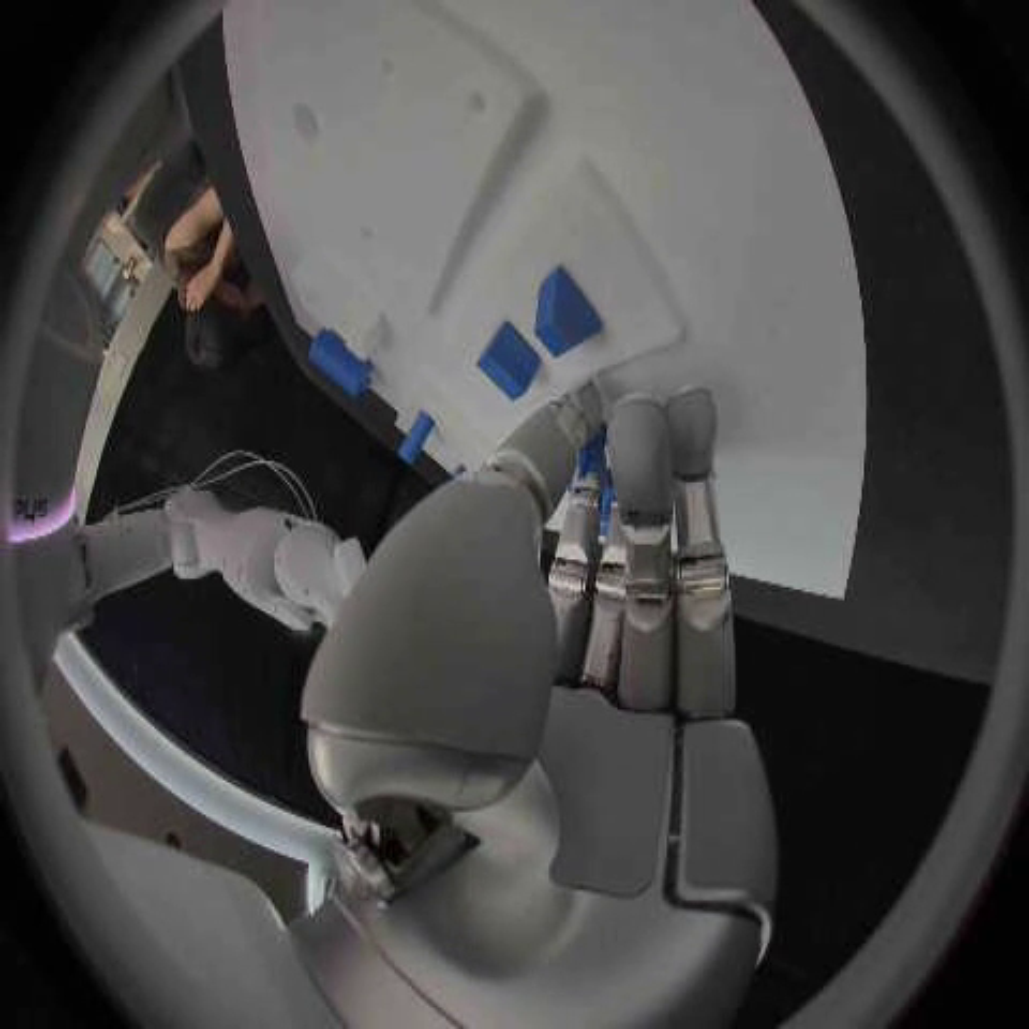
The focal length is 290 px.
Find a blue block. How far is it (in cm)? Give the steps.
Pixel: (567, 316)
Edge pixels: (541, 285), (579, 342)
Apparent size = √((579 - 541)² + (342 - 285)²) = 69 px
Physical size ≈ 2.0 cm
Distance from the camera = focal length × physical size / apparent size = 290 × 2.0 / 69 = 8.4 cm
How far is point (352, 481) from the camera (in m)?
1.084
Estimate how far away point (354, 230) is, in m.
0.104
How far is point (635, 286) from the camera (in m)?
0.073
